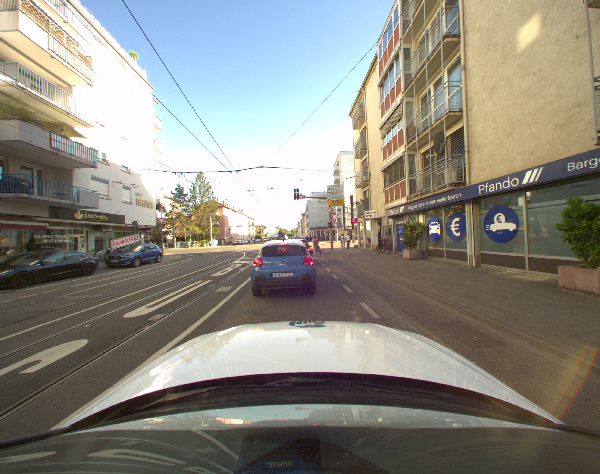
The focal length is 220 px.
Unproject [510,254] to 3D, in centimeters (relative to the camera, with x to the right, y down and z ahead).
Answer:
(636, 58, 690)

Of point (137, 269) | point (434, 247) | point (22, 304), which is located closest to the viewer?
point (22, 304)

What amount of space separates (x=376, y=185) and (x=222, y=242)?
5794cm

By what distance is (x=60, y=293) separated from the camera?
7386 millimetres

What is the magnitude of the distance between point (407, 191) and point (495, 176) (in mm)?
4541

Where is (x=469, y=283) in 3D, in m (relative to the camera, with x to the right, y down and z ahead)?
(4.36, 1.24, 5.93)

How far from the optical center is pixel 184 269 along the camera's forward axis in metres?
12.2

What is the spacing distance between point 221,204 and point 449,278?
71230 millimetres

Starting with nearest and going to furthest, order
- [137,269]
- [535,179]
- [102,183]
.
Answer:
[535,179] < [137,269] < [102,183]

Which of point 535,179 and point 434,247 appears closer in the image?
point 535,179

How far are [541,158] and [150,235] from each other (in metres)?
70.0

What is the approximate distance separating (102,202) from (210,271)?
13.6 m

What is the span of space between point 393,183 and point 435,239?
4.18 metres

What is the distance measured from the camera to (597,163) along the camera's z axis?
14.7ft

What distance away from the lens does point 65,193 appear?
15.2m

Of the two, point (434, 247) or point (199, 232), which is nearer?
point (434, 247)

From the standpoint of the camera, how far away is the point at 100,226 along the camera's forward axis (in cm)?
1808

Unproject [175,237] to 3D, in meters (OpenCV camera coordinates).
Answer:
(-32.88, 0.54, 57.24)

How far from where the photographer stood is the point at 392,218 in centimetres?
1470

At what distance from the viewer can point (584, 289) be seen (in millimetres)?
4434

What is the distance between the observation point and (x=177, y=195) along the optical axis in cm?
5933

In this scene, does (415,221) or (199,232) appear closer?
(415,221)

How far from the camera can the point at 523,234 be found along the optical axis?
650 cm
